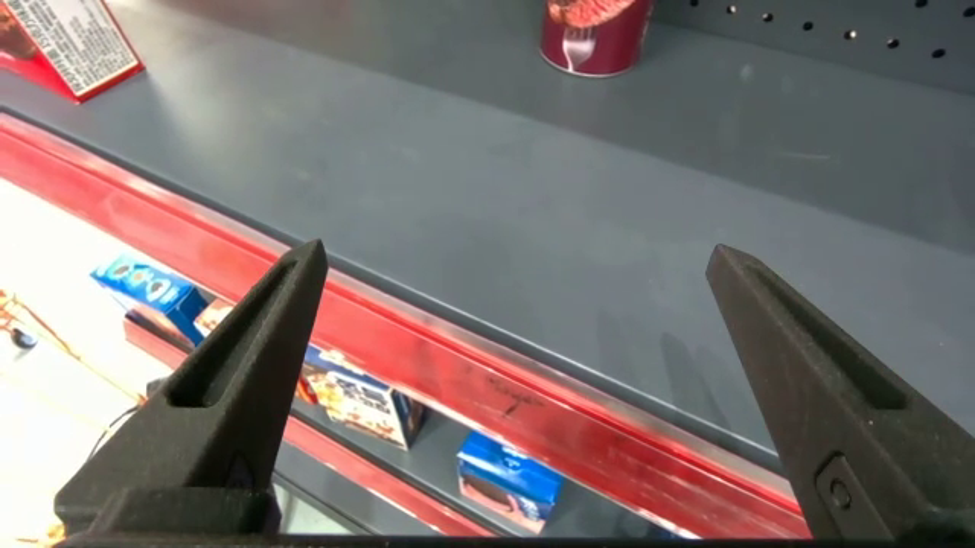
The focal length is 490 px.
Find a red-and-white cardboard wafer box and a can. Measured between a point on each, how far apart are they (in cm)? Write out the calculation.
Red-and-white cardboard wafer box: pixel (66, 47), depth ~ 30.4 cm
Can: pixel (594, 29), depth ~ 32.0 cm
Offset across the image ~ 33.4 cm
Depth offset = 32.0 - 30.4 = 1.6 cm
Total distance = sqrt(offset across the image**2 + depth offset**2) = sqrt(33.4**2 + 1.6**2) = 33.4 cm
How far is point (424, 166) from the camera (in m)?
0.296
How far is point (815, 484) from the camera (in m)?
0.083
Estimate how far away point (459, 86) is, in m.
0.341
